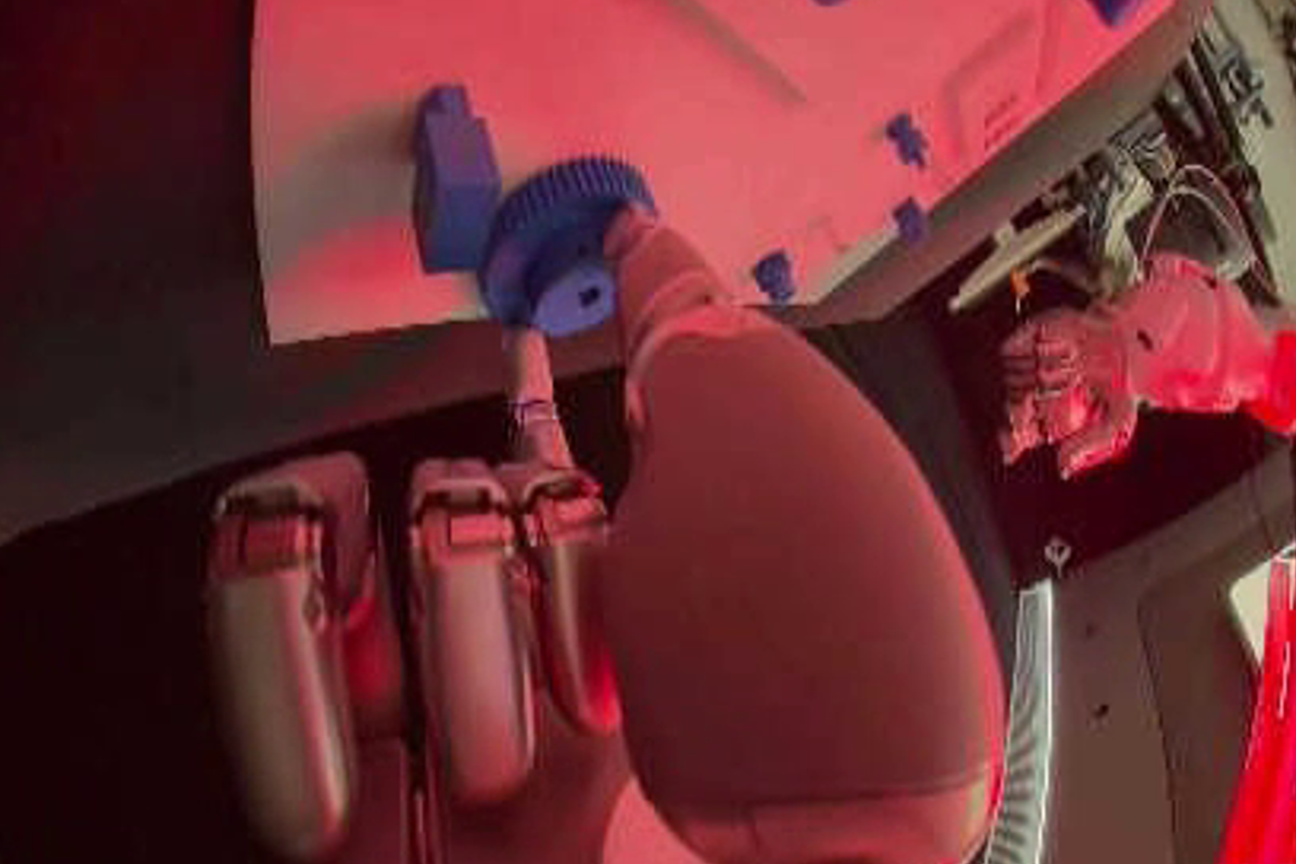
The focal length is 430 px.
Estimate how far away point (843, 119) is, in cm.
14.0
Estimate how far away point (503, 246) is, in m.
0.105
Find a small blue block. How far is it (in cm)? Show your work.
Pixel: (455, 198)
Endpoints: (457, 87), (457, 268)
Apparent size = 268 - 87 = 181 px
True size: about 3.0 cm
Depth = focal length * true size / apparent size = 430 * 3.0 / 181 = 7.1 cm
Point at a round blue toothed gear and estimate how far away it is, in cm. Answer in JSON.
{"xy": [544, 262], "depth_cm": 11.1}
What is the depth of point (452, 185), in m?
0.063
